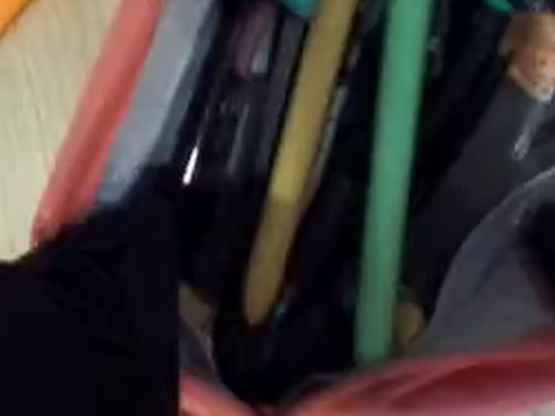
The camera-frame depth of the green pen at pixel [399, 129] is 22 centimetres.
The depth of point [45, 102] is 25 centimetres.
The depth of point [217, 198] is 22 centimetres.
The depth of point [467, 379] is 21 centimetres.
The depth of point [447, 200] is 22 centimetres.
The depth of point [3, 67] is 25 centimetres.
